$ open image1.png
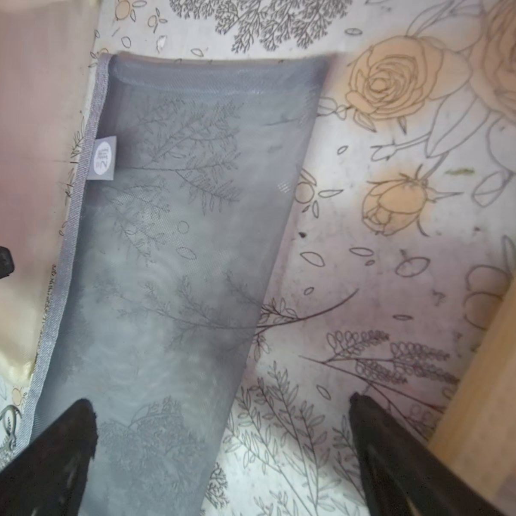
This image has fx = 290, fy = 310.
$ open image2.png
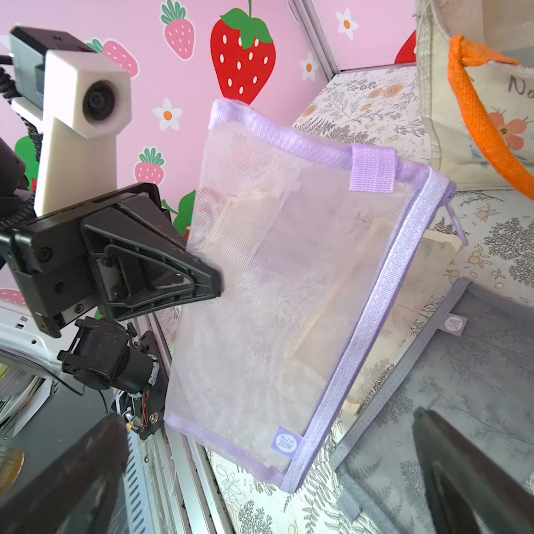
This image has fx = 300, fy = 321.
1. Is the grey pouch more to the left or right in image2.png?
right
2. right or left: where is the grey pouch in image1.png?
left
